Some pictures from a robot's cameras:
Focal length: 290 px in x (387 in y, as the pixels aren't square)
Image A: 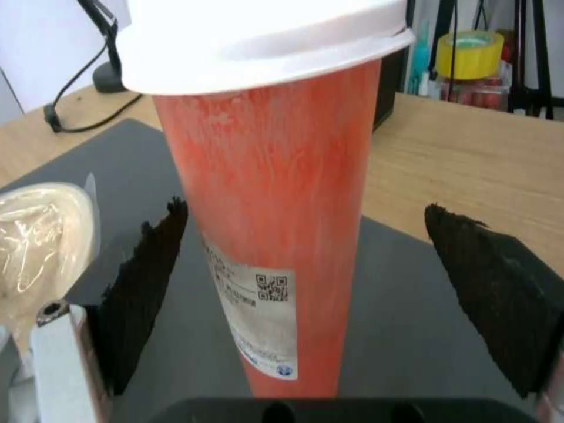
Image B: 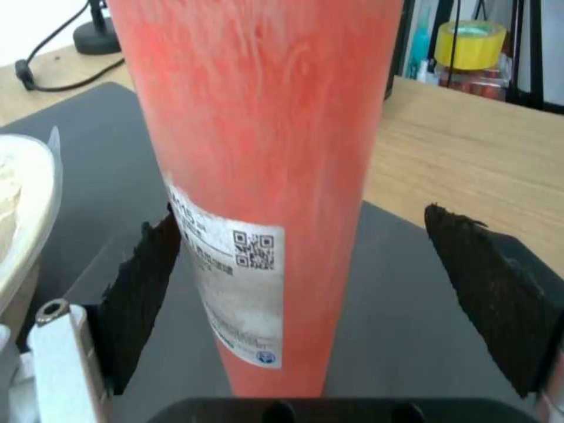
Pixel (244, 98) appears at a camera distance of 5.3 cm.
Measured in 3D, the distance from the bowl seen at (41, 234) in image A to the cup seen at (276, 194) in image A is 27.0 cm.
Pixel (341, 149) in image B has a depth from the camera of 6.5 cm.
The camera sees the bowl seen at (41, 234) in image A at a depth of 24.8 cm.
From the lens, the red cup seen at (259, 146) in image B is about 5.9 cm away.
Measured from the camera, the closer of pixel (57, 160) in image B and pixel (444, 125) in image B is pixel (57, 160) in image B.
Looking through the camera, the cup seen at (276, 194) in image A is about 8.0 cm away.
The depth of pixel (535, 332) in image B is 7.3 cm.
